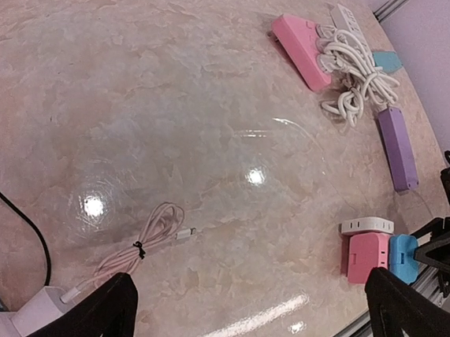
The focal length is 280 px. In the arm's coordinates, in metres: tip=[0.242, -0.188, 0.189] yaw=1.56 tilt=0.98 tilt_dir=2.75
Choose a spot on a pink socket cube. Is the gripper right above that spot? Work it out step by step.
Pink socket cube: at (295, 32)
Going straight down, the gripper lands at: (157, 274)
Error right in the picture ≈ 0.160 m
Error up in the picture ≈ 0.342 m
Picture right, in the arm's axes = (cos(yaw), sin(yaw)) = (cos(1.56), sin(1.56)) = (0.011, 1.000)
Picture up, in the arm's axes = (-sin(yaw), cos(yaw)) = (-1.000, 0.011)
Move = error right * picture right + error up * picture up = 0.160 * (0.011, 1.000) + 0.342 * (-1.000, 0.011) = (-0.340, 0.164) m
Target = tip + move = (0.242, -0.188) + (-0.340, 0.164) = (-0.098, -0.024) m
Distance to move = sqrt((-0.340)^2 + 0.164^2) = 0.377 m
Lined up (within 0.02 m)? 0.377 >= 0.02, so no
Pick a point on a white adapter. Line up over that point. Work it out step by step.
White adapter: at (364, 224)
Going straight down, the gripper lands at: (157, 274)
Error right in the picture ≈ 0.235 m
Error up in the picture ≈ 0.053 m
Picture right, in the arm's axes = (cos(yaw), sin(yaw)) = (cos(1.56), sin(1.56)) = (0.011, 1.000)
Picture up, in the arm's axes = (-sin(yaw), cos(yaw)) = (-1.000, 0.011)
Move = error right * picture right + error up * picture up = 0.235 * (0.011, 1.000) + 0.053 * (-1.000, 0.011) = (-0.050, 0.236) m
Target = tip + move = (0.242, -0.188) + (-0.050, 0.236) = (0.192, 0.048) m
Distance to move = sqrt((-0.050)^2 + 0.236^2) = 0.241 m
Lined up already (within 0.02 m)? 0.241 >= 0.02, so no
